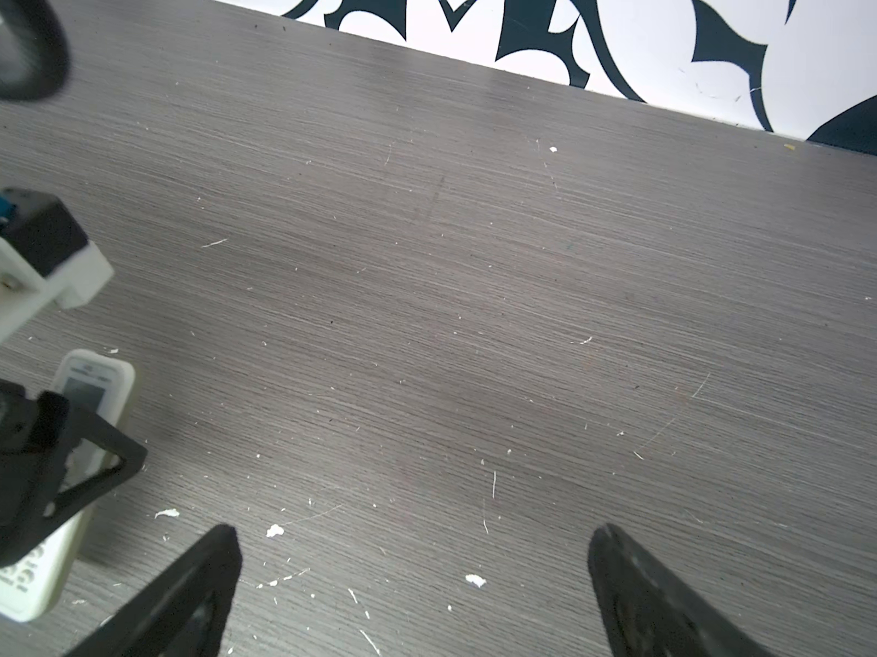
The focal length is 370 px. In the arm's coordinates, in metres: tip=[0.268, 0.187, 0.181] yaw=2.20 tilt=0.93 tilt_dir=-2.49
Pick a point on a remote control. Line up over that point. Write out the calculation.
Remote control: at (21, 589)
Spot straight below the gripper: (422, 534)
Error right in the image ≈ -0.208 m
Error up in the image ≈ -0.022 m
Image right, in the arm's axes = (cos(yaw), sin(yaw)) = (cos(2.20), sin(2.20)) = (-0.589, 0.808)
Image up, in the arm's axes = (-sin(yaw), cos(yaw)) = (-0.808, -0.589)
Move = error right × image right + error up × image up = -0.208 × (-0.589, 0.808) + (-0.022) × (-0.808, -0.589) = (0.140, -0.155) m
Goal = tip + move = (0.268, 0.187) + (0.140, -0.155) = (0.408, 0.032) m
Length of the move = √(0.140² + (-0.155)²) = 0.209 m
Already lined up (within 0.02 m)? 0.209 ≥ 0.02, so no
